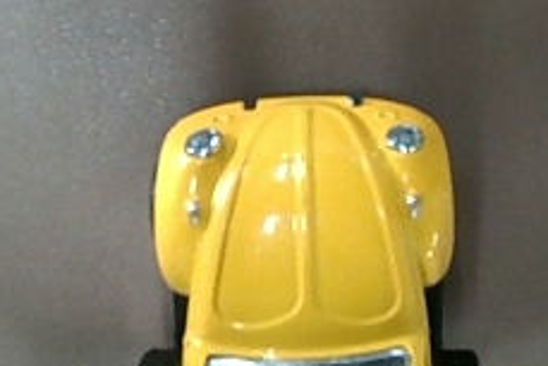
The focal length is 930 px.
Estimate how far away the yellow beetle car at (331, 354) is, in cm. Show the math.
True size ≈ 3.5 cm
Opposite edges: (183, 354), (429, 354)
Size in pixels = 429 − 183 = 246 px
Distance from the camera = focal length × true size / size in pixels = 930 × 3.5 / 246 = 13.2 cm
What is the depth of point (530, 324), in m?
0.171
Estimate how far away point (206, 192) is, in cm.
13.8
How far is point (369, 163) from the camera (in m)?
0.138
